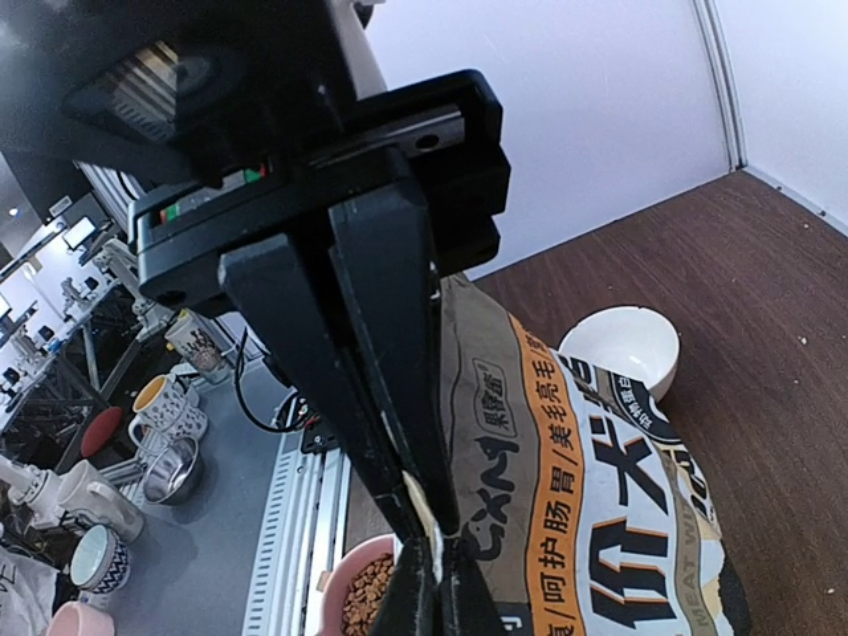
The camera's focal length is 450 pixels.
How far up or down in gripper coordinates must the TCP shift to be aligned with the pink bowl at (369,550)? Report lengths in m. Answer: Move the gripper 0.247 m down.
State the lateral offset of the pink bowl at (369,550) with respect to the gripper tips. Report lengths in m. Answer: Maybe 0.057 m left.
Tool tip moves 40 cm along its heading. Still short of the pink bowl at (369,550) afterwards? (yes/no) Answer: No
